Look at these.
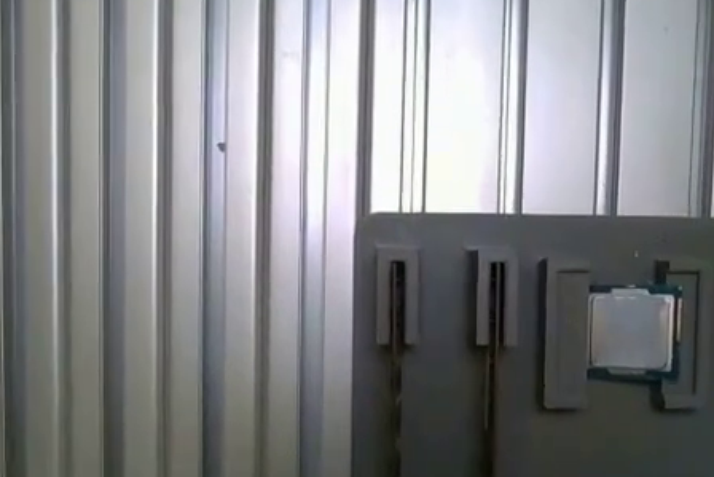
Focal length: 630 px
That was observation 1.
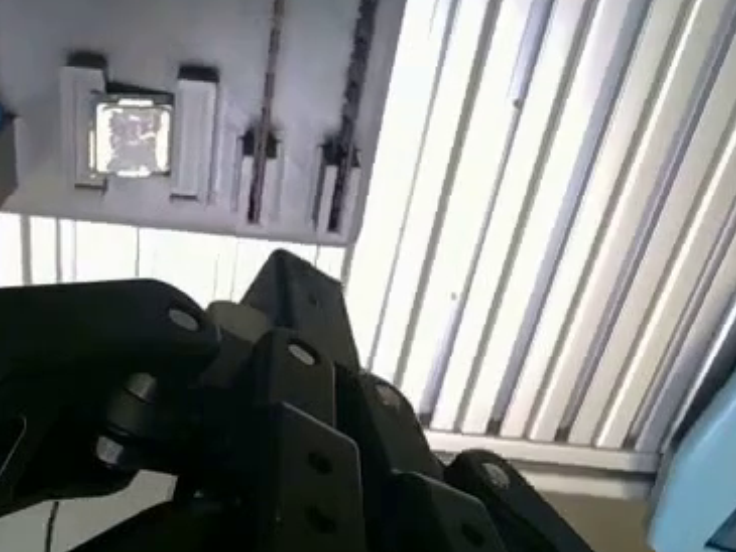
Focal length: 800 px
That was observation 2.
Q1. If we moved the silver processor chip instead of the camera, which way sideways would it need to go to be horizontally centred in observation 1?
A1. left

